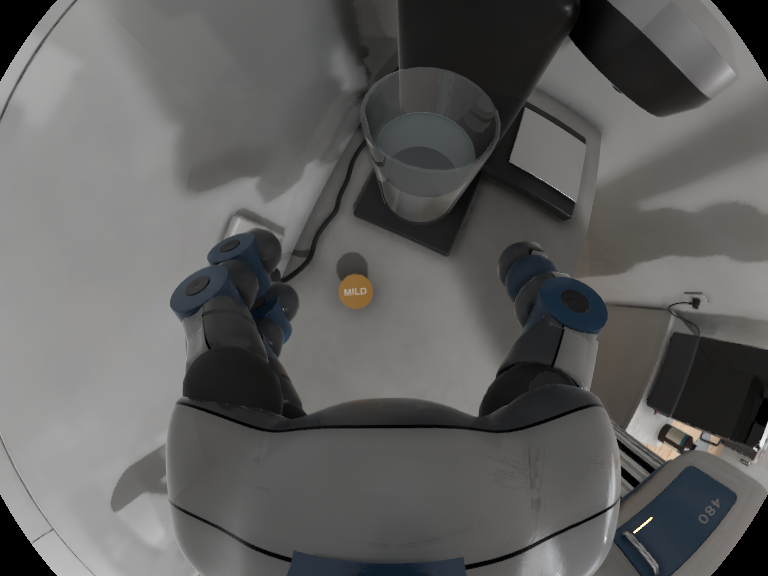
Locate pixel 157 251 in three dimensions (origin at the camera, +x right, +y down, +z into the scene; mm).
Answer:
(-134, -22, 114)

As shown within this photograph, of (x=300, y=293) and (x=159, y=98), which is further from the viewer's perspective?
(x=300, y=293)

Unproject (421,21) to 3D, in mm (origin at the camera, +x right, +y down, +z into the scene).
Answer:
(25, -179, 110)

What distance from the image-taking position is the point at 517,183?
0.267 metres

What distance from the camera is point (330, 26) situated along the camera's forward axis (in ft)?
0.445

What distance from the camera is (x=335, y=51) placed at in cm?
16.5

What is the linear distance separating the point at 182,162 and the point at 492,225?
30.5cm

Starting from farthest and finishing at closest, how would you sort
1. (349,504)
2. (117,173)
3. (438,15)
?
(438,15), (117,173), (349,504)

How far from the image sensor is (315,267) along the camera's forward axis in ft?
0.998

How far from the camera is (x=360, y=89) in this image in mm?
247

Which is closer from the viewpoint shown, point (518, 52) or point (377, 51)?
point (518, 52)

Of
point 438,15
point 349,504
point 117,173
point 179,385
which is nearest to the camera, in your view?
point 349,504

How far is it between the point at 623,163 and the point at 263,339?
1.919ft

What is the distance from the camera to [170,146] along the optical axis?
91mm

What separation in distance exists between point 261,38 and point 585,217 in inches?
15.87

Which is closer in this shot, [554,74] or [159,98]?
[159,98]

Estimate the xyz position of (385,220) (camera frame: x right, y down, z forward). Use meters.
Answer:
(0.002, -0.075, 0.287)

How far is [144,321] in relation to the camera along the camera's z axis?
11.8 cm

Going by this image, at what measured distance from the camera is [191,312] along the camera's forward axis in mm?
61

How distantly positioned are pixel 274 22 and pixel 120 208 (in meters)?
0.142

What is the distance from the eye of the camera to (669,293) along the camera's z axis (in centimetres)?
52.5

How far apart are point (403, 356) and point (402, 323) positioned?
0.039m

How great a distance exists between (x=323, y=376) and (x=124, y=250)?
25.8 cm
